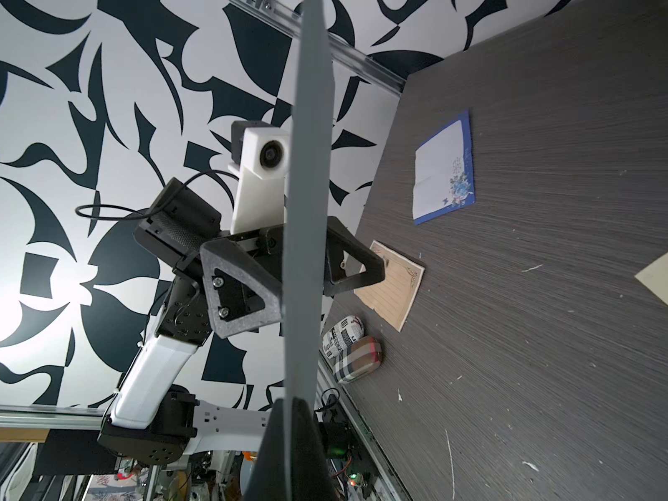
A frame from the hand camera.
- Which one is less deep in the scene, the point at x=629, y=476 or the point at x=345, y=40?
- The point at x=629, y=476, I think.
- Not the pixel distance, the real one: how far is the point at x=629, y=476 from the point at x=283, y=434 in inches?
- Roughly 14.9 inches.
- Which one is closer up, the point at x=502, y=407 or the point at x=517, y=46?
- The point at x=502, y=407 is in front.
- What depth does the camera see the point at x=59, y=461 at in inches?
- Approximately 24.3 inches.
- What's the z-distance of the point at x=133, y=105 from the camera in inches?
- Looks like 21.4 inches.
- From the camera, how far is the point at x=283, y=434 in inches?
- It's 2.9 inches away.
